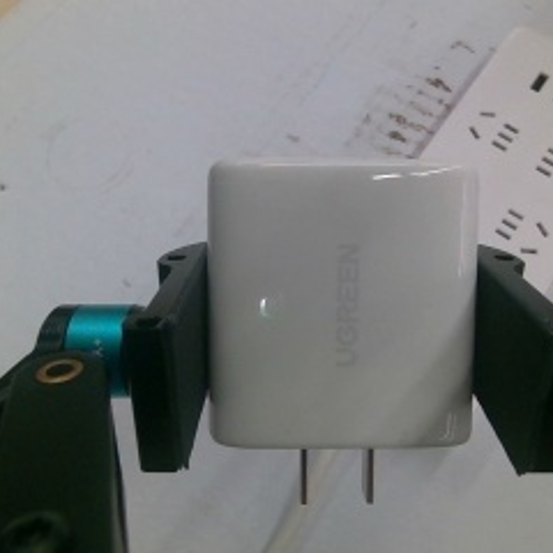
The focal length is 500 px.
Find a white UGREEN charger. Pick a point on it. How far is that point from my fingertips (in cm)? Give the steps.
Where the fingertips would meet: pixel (333, 309), depth ≈ 11.4 cm
White UGREEN charger: pixel (342, 236), depth ≈ 9.1 cm
Forward = object depth - fingertip depth = 9.1 - 11.4 = -2.3 cm
Right of the fingertips ≈ 0.0 cm
Down from the fingertips ≈ -1.5 cm
Total distance = √(forward² + right² + down²) = √((-2.3)² + 0.0² + (-1.5)²) = 2.7 cm
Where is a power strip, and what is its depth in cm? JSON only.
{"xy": [549, 116], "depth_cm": 26.1}
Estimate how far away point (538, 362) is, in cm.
7.7
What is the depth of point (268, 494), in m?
0.232
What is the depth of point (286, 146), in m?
0.293
